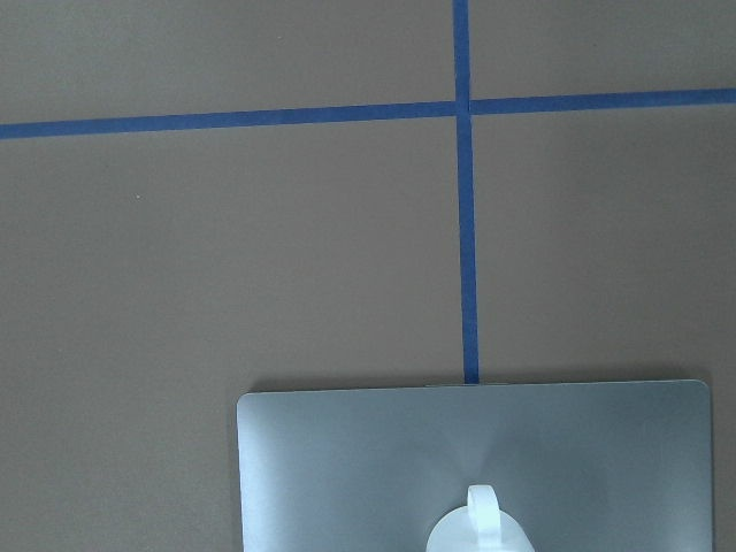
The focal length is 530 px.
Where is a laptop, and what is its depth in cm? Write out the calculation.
Position in the image: (380, 461)
Edges: (239, 471), (710, 465)
Span in the image = √((710 − 239)² + (471 − 465)²) = 471 px
Actual span ≈ 30.2 cm
Depth = focal length × actual span ÷ span in the image = 530 × 30.2 ÷ 471 = 34.0 cm
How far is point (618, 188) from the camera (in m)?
0.34
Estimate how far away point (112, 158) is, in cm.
36.2
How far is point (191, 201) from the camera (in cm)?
36.0
